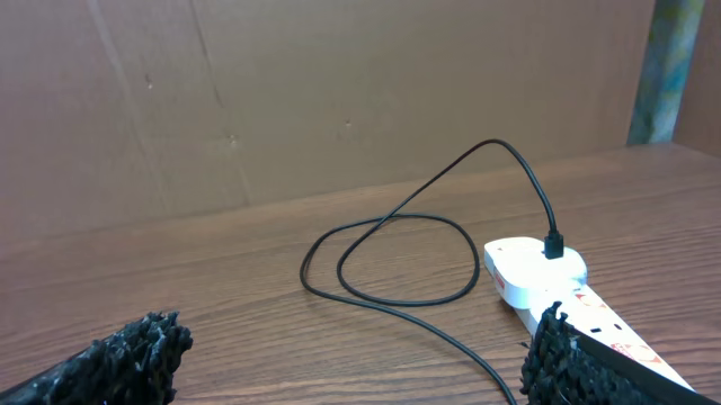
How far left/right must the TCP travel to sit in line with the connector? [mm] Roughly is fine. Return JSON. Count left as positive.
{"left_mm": -159}
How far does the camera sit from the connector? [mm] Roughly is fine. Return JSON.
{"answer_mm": 295}
